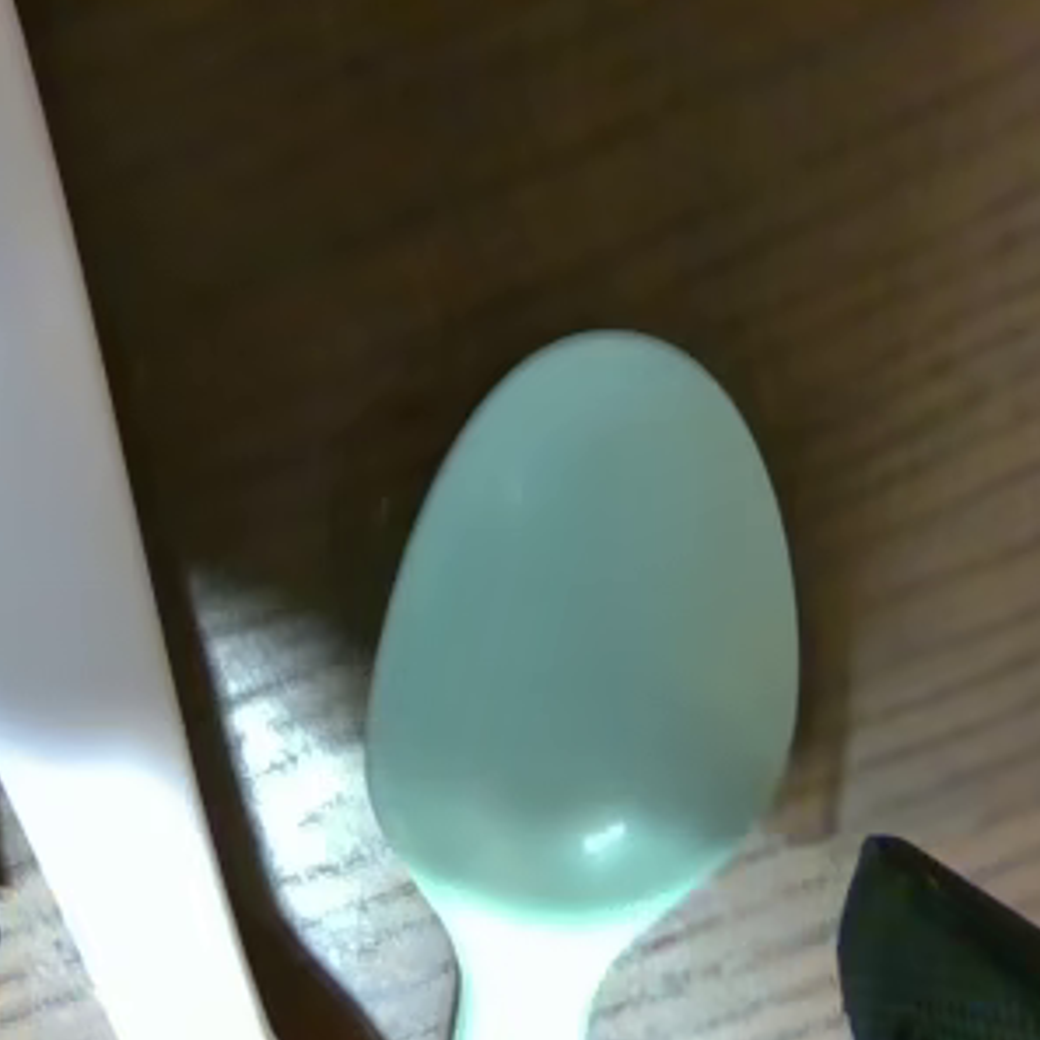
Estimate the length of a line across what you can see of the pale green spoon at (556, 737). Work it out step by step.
Physical span ≈ 3.3 cm
Endpoints: (369, 737), (789, 737)
Span in pixels = 789 - 369 = 420 px
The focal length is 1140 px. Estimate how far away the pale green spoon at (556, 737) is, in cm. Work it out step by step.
Depth = focal length · physical span / span in pixels = 1140 · 3.3 / 420 = 9.0 cm
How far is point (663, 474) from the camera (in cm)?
8.4
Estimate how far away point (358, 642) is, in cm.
9.3
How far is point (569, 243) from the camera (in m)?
0.083
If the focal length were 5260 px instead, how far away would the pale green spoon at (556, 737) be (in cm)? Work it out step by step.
Depth = focal length · physical span / span in pixels = 5260 · 3.3 / 420 = 41.3 cm
